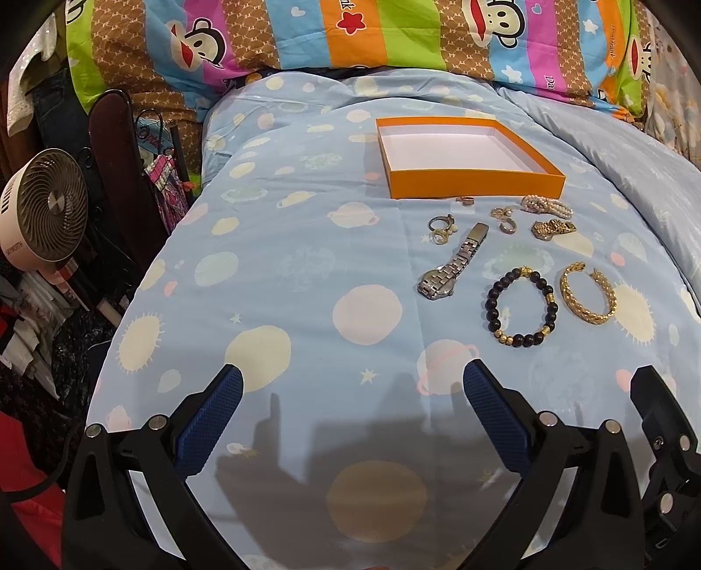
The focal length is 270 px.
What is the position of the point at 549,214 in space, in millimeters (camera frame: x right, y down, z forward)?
(209, -74, 220)

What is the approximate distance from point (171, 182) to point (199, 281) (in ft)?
1.293

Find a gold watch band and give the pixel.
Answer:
[549, 228]

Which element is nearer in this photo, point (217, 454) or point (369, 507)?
point (369, 507)

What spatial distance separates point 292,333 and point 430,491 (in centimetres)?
13.1

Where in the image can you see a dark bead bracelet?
(521,307)

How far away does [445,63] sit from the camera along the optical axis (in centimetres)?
47.3

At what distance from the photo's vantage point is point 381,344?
164 mm

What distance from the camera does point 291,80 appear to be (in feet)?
1.712

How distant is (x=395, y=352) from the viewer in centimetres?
15.9

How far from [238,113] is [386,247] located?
608 mm

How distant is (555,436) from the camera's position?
5.3 cm

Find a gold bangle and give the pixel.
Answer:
[587, 293]

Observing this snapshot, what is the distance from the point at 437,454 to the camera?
0.115 metres

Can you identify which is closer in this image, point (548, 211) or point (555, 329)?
point (555, 329)

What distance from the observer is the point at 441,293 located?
7.12 inches

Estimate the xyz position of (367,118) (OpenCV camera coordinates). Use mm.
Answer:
(32, -316, 444)

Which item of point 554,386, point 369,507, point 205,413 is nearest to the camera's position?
point 205,413

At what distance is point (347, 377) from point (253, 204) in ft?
0.782

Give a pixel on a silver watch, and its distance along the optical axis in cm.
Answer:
(451, 267), 19.3 cm

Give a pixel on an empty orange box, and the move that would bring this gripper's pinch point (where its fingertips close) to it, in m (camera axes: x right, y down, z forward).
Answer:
(475, 185), offset (0.124, -0.133, 0.105)

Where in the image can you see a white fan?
(44, 210)

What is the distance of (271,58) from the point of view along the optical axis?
1.569ft
